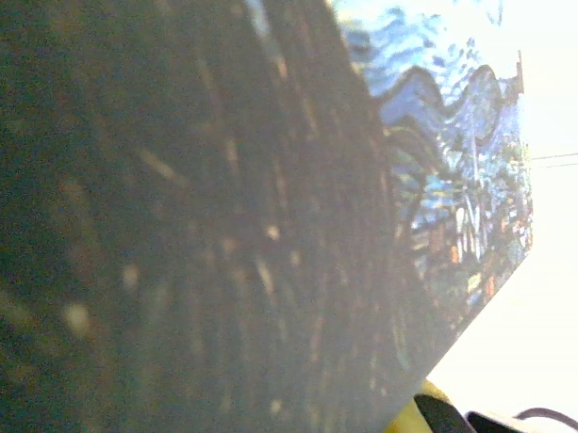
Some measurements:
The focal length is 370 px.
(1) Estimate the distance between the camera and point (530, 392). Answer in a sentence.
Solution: It's about 59.7cm away.
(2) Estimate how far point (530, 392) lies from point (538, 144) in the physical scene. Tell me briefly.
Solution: Somewhere around 43.7cm.
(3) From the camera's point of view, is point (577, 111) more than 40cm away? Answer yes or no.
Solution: yes
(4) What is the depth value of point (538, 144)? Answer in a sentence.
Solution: It's 69.1cm away.
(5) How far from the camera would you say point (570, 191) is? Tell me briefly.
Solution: Approximately 67.5cm.
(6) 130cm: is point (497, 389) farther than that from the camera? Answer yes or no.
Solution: no
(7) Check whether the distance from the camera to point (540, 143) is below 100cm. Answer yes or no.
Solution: yes
